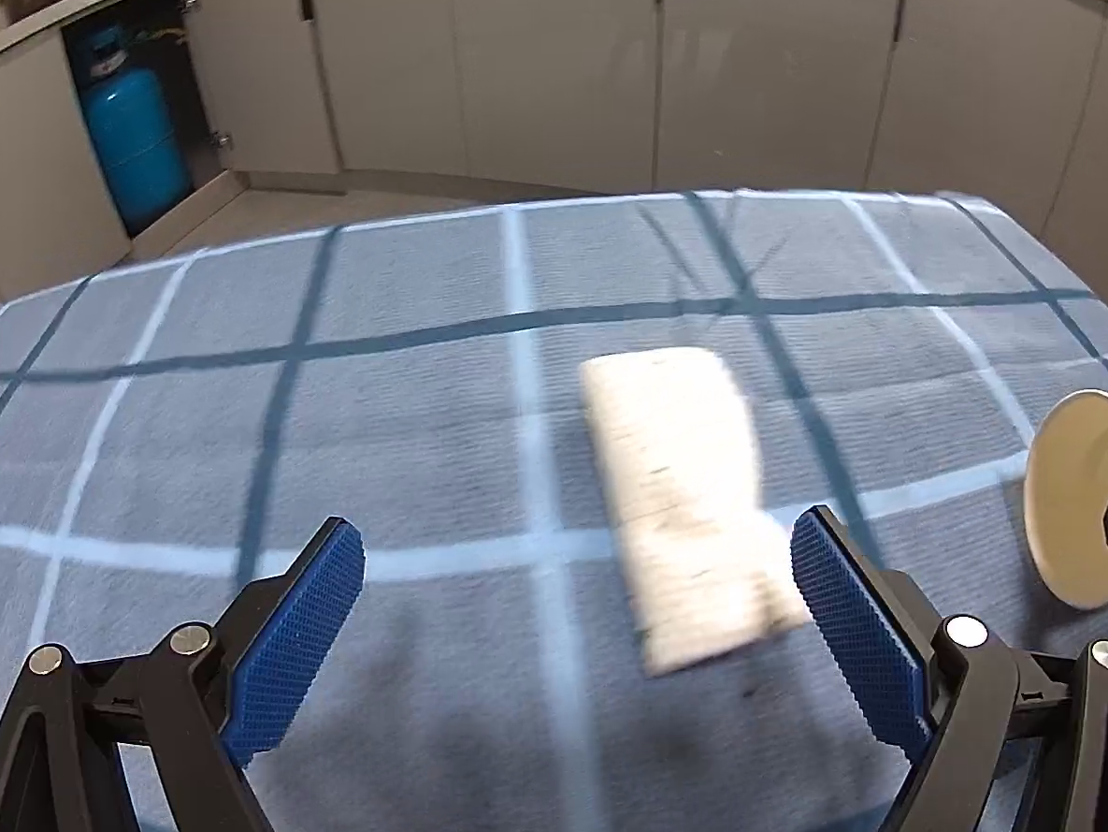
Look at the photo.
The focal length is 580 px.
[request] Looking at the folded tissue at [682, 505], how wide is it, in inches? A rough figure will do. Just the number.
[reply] 2
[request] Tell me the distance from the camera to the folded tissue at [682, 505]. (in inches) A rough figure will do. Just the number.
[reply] 6
